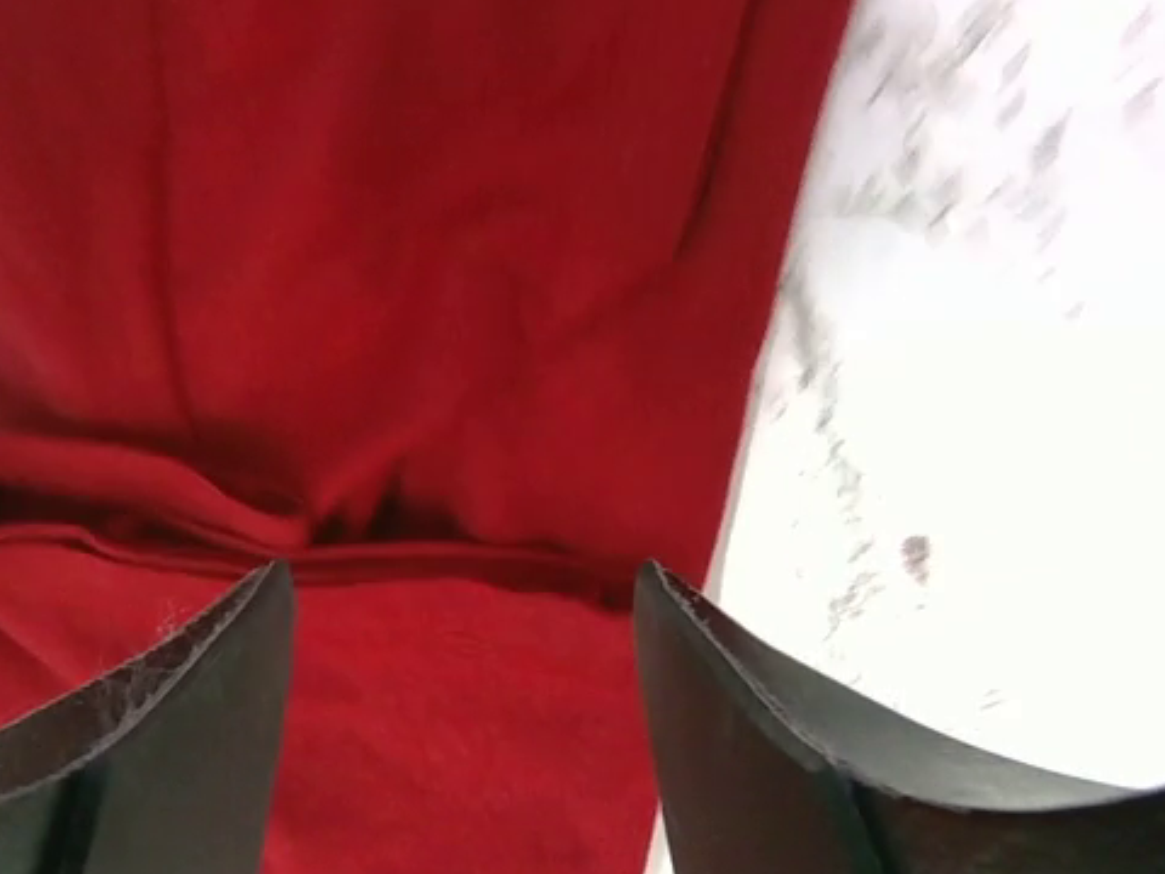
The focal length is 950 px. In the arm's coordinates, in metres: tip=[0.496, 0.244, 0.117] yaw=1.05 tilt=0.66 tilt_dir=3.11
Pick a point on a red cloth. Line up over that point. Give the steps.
Red cloth: pixel (362, 200)
Going straight down, the gripper lands at: (590, 445)
Offset right in the image ≈ -0.052 m
Offset up in the image ≈ 0.057 m
Image right, in the arm's axes = (cos(yaw), sin(yaw)) = (cos(1.05), sin(1.05)) = (0.498, 0.867)
Image up, in the arm's axes = (-sin(yaw), cos(yaw)) = (-0.867, 0.498)
Move = offset right × image right + offset up × image up = -0.052 × (0.498, 0.867) + 0.057 × (-0.867, 0.498) = (-0.075, -0.017) m
Goal = tip + move = (0.496, 0.244) + (-0.075, -0.017) = (0.421, 0.227) m
Length of the move = √((-0.075)² + (-0.017)²) = 0.077 m
Already lined up (within 0.02 m)? 0.077 ≥ 0.02, so no
